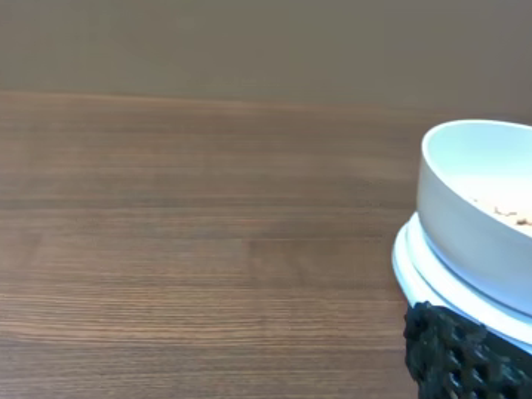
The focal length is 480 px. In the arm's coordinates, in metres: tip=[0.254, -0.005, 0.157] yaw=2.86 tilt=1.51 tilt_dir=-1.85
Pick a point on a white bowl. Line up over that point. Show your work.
White bowl: at (525, 168)
Spot straight below the gripper: below the picture
Offset right in the picture ≈ 0.262 m
Offset up in the picture ≈ 0.251 m
Picture right, in the arm's axes = (cos(yaw), sin(yaw)) = (cos(2.86), sin(2.86)) = (-0.961, 0.278)
Picture up, in the arm's axes = (-sin(yaw), cos(yaw)) = (-0.278, -0.961)
Move = offset right × picture right + offset up × picture up = 0.262 × (-0.961, 0.278) + 0.251 × (-0.278, -0.961) = (-0.322, -0.168) m
New position = tip + move = (0.254, -0.005) + (-0.322, -0.168) = (-0.068, -0.173) m
Distance to move = √((-0.322)² + (-0.168)²) = 0.363 m
Lined up already (within 0.02 m)? 0.363 ≥ 0.02, so no
